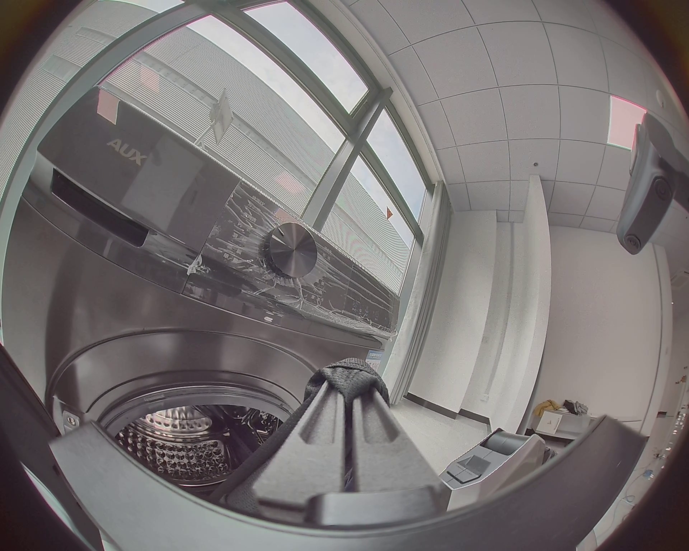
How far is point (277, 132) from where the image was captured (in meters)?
0.88

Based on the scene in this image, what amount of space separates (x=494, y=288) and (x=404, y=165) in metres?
1.92

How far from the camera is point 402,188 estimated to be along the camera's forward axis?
1854 mm

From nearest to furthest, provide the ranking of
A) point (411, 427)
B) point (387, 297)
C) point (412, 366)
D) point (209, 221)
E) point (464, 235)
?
point (209, 221) < point (387, 297) < point (411, 427) < point (412, 366) < point (464, 235)

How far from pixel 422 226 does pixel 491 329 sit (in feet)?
5.22

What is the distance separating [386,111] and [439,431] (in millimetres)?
3142

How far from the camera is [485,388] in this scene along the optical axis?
1.67 metres

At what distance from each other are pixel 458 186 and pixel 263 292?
2.87m

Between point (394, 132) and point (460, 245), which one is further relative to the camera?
point (460, 245)

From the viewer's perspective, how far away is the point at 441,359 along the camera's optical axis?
2.00m

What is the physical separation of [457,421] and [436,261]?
195.0cm

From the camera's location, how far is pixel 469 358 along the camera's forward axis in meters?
1.81

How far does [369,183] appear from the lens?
57.38 inches

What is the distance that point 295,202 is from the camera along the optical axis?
1056 mm

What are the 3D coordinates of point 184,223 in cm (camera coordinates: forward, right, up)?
(11.7, -12.7, 4.1)

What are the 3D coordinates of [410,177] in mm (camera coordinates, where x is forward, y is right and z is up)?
(1962, 776, 1148)

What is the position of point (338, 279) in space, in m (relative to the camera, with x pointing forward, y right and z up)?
(0.254, -0.008, -0.007)

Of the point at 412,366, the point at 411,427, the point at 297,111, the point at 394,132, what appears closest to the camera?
the point at 297,111

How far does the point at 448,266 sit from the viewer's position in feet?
7.81

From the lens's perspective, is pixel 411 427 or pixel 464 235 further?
pixel 464 235

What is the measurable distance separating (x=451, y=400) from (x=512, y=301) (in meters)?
1.45

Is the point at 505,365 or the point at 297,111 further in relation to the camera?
the point at 505,365

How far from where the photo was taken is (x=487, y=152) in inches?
58.96
